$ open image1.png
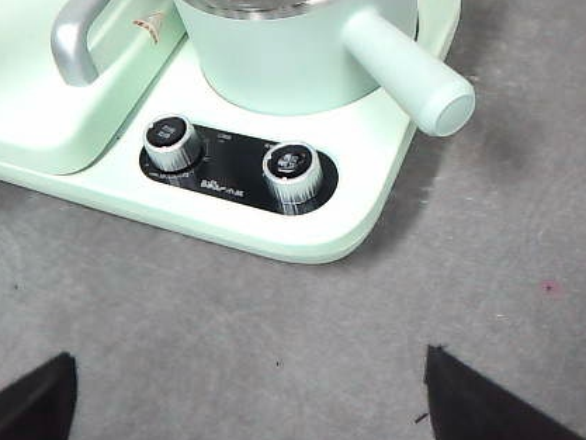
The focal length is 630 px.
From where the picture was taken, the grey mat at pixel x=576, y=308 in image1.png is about 36.7 cm away.
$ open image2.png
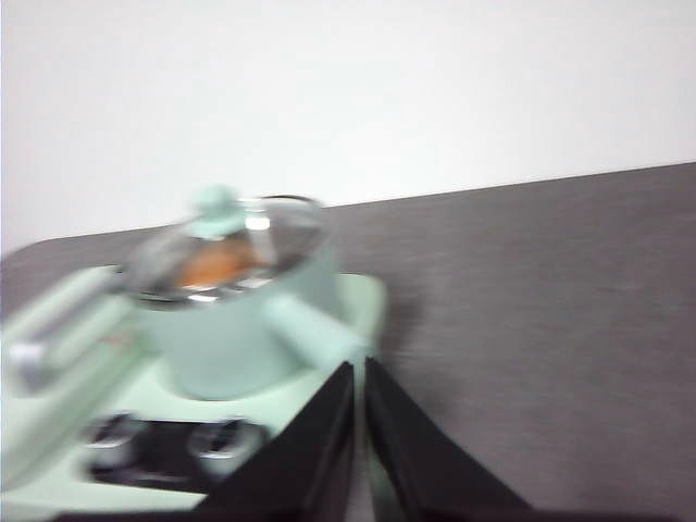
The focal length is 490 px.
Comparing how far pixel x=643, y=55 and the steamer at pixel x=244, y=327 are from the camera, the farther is pixel x=643, y=55.
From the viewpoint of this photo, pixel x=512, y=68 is 64.3 cm away.
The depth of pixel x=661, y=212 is 55.6 cm.
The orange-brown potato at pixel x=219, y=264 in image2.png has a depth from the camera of 35.8 cm.
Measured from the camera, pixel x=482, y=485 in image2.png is 7.1 cm away.
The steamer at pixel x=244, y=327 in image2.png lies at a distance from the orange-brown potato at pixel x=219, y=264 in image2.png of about 6.1 cm.
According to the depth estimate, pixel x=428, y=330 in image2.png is 46.1 cm from the camera.
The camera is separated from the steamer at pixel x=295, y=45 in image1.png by 35.9 cm.
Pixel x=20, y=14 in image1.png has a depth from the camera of 46.6 cm.
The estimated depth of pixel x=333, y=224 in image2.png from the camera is 73.1 cm.
